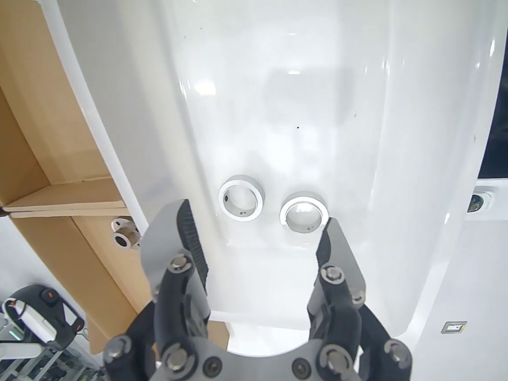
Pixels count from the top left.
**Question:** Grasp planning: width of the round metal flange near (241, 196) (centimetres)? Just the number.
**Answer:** 4.8

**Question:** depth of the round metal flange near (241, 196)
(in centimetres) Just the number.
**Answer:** 23.0

